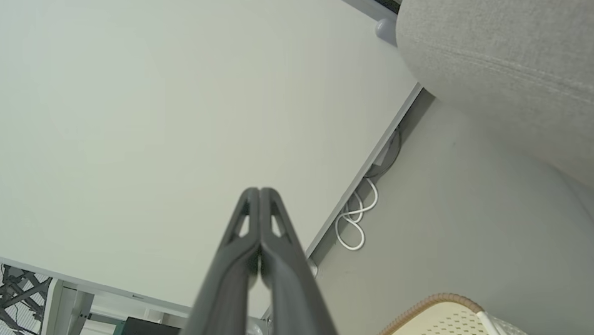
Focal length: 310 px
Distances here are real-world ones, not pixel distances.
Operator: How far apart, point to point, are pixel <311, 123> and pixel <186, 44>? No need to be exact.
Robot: 34 centimetres
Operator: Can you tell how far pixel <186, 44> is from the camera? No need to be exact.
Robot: 63 centimetres
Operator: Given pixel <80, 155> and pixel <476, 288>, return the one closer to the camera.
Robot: Pixel <476, 288>
